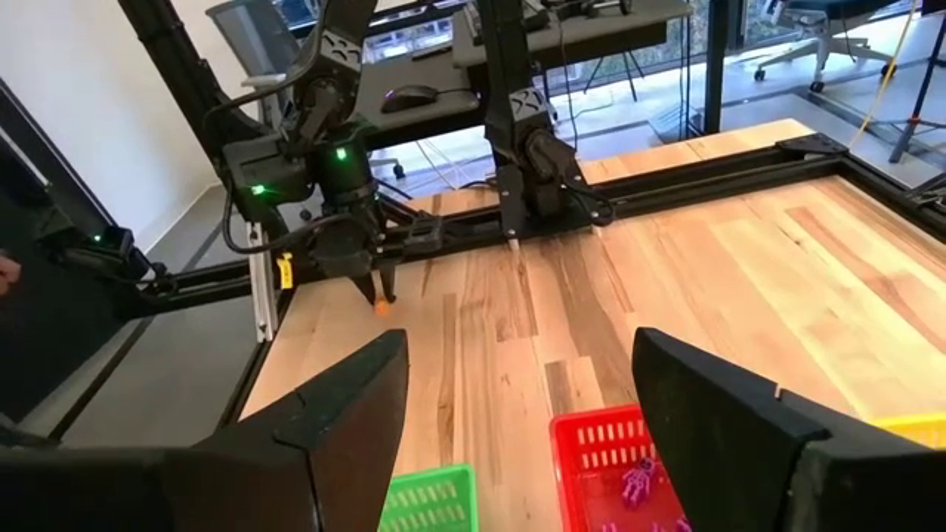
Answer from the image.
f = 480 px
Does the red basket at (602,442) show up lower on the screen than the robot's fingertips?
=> yes
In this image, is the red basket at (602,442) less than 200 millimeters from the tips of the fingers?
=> no
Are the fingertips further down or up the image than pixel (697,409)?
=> up
